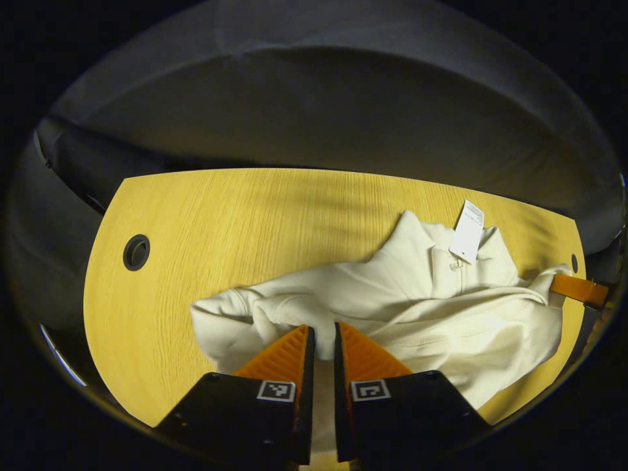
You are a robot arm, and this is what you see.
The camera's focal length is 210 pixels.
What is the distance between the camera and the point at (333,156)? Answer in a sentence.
From the lens, the point at (333,156) is about 9.2 inches away.
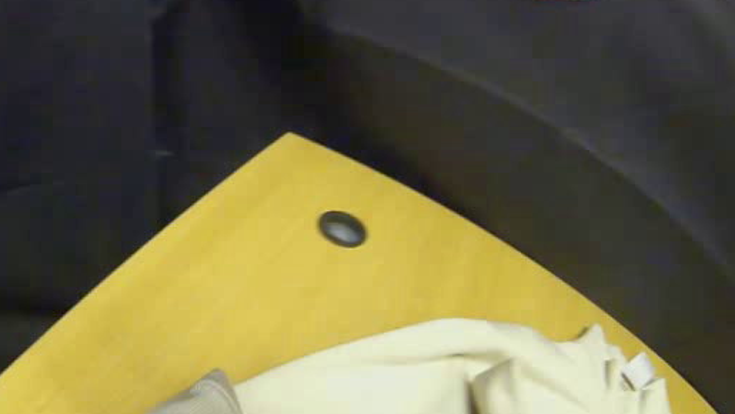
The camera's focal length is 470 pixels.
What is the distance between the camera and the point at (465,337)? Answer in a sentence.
From the lens, the point at (465,337) is about 14.0 inches away.
